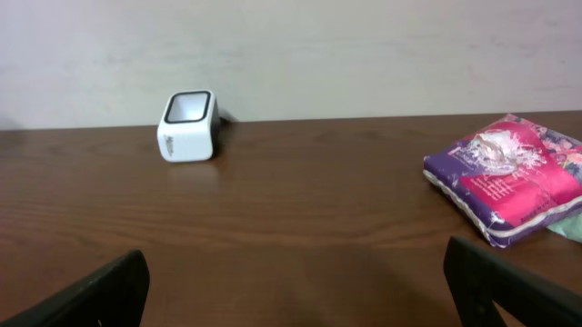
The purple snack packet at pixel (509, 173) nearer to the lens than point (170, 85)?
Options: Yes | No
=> Yes
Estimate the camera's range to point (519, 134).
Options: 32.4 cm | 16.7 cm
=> 32.4 cm
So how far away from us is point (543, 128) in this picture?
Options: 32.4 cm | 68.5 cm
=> 32.4 cm
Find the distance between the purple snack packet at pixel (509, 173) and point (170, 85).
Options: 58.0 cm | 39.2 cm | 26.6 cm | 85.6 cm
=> 58.0 cm
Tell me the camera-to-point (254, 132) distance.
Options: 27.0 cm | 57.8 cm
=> 57.8 cm
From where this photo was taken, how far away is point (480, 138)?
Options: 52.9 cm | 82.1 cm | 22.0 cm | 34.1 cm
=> 34.1 cm
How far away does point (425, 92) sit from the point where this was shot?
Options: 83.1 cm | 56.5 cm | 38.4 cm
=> 56.5 cm
